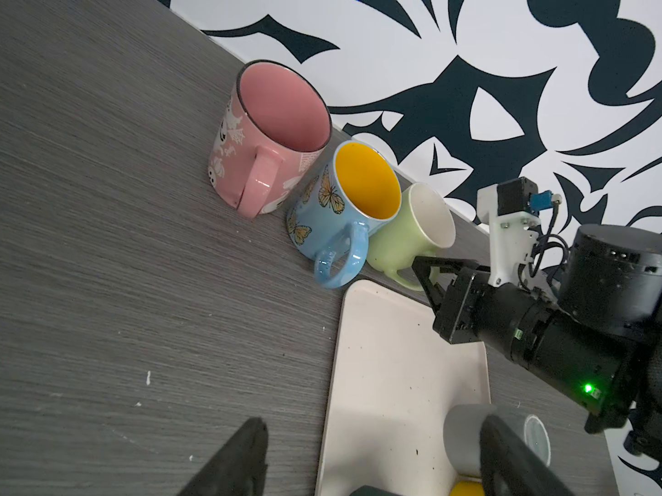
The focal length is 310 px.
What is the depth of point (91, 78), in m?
0.290
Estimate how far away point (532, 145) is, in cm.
52.5
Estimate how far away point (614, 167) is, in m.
0.547
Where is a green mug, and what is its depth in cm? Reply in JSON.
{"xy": [399, 242], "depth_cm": 35.6}
